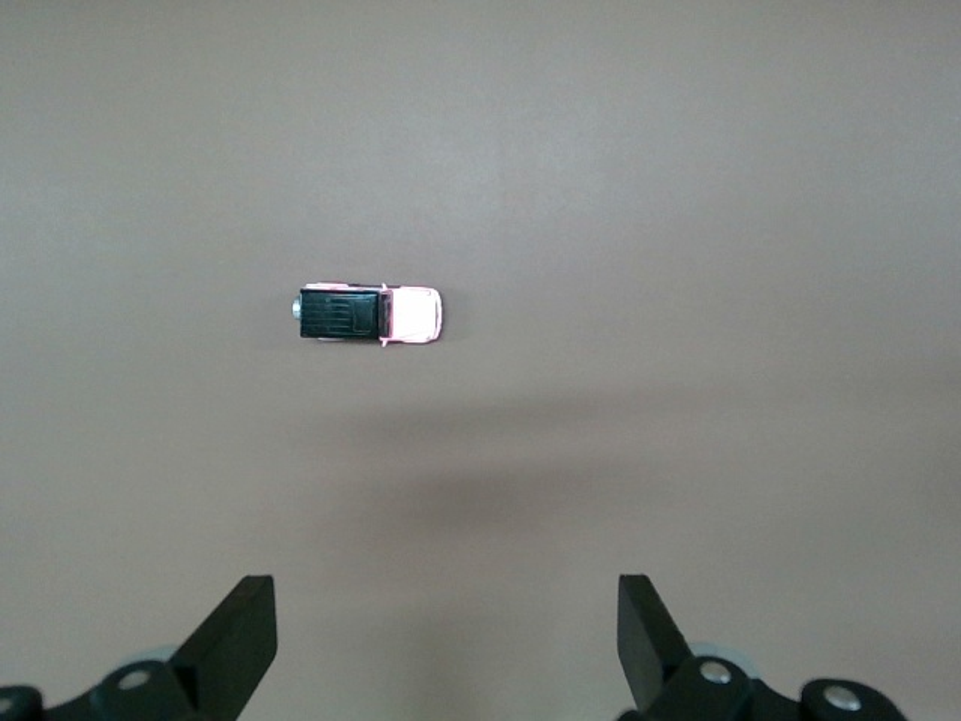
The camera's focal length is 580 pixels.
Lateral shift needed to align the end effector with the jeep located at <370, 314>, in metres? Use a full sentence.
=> The off-center distance of the jeep located at <370, 314> from the gripper centerline is 0.091 metres left.
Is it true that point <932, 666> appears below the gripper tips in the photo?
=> Yes.
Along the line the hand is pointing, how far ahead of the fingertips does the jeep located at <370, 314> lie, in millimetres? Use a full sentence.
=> The jeep located at <370, 314> lies ahead of the gripper tips, along the gripper axis, by 353 millimetres.
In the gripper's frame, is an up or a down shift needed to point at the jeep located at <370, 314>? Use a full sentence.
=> To aim directly at the jeep located at <370, 314>, the end effector must shift, in its own frame, up.
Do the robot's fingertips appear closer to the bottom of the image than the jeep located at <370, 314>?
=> Yes.
